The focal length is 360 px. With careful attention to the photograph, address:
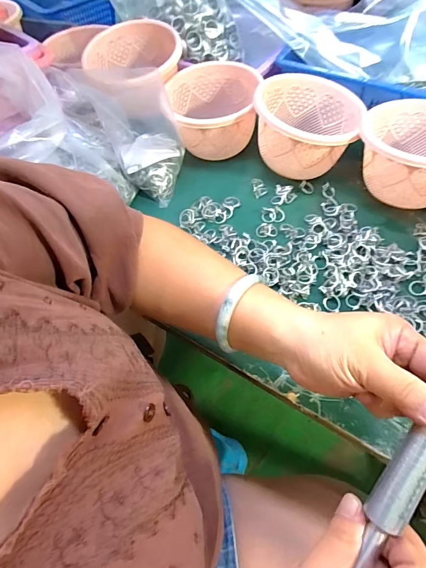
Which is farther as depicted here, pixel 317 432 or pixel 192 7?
pixel 317 432

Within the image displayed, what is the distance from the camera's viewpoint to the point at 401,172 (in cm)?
41.2

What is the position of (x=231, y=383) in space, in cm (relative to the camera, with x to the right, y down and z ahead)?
(5.6, 30.4, 109.0)

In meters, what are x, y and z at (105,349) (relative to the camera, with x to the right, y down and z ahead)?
(-0.071, 0.043, 0.238)

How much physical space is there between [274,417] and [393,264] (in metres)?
0.736

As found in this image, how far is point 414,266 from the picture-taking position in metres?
0.416

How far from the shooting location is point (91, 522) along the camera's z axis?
0.619ft

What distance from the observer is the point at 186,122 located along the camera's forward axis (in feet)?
1.626

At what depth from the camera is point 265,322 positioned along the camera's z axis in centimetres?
26.2

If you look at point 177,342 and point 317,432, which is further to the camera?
point 177,342

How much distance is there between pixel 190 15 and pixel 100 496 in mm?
656

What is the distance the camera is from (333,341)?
232mm

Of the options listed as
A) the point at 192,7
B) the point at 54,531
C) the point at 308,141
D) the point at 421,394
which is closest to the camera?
the point at 54,531

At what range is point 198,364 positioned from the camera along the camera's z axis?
3.687ft

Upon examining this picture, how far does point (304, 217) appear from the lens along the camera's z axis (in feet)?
1.584

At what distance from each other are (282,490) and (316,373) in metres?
0.276

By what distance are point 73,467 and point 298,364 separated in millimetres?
153

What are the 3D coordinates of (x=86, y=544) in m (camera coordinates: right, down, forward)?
(-0.064, 0.132, 0.180)

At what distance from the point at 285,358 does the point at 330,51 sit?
559mm

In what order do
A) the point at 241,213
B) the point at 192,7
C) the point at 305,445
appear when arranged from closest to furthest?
the point at 241,213 → the point at 192,7 → the point at 305,445

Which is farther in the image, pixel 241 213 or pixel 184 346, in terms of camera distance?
pixel 184 346

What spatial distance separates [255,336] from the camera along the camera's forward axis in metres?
0.267

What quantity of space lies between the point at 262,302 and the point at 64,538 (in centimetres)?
18.4
